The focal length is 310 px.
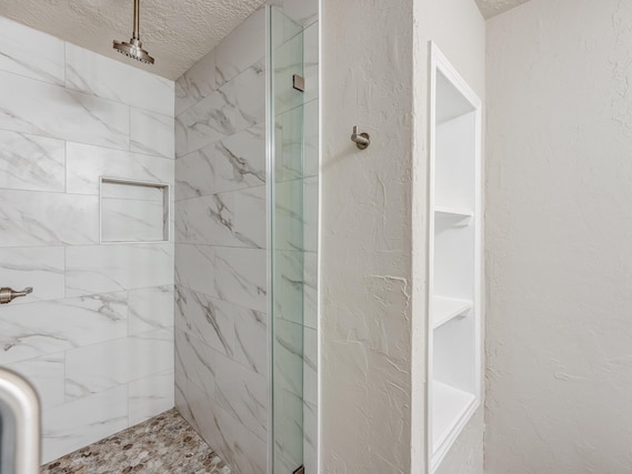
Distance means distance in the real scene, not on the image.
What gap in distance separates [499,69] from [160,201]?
169 cm

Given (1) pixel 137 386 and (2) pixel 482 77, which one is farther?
(1) pixel 137 386

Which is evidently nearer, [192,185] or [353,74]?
[353,74]

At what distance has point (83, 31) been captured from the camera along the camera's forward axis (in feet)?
4.27

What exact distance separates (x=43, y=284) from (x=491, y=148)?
1.87m

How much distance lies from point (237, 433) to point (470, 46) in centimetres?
169

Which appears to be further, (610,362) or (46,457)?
(46,457)

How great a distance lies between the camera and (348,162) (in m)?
0.84

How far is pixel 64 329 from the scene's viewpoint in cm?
137

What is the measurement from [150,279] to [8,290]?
0.57 m

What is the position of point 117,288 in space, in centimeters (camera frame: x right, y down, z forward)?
(-95, 25, 151)

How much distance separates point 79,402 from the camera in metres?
1.40

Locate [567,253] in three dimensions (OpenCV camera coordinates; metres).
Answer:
(0.81, 0.05, 0.96)

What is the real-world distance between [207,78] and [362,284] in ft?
4.07

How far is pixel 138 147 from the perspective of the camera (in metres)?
1.56

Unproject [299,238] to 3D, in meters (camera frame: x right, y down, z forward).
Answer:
(-0.05, 0.00, 0.96)

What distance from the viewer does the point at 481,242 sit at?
1103 millimetres

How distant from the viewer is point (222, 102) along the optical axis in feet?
4.38

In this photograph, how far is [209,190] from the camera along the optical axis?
4.66 ft

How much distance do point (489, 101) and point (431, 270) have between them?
0.76 meters

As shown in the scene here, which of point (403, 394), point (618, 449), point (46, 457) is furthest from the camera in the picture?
point (46, 457)

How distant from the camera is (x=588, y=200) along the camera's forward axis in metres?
0.92

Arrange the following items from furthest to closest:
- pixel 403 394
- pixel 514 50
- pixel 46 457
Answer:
pixel 46 457 > pixel 514 50 > pixel 403 394
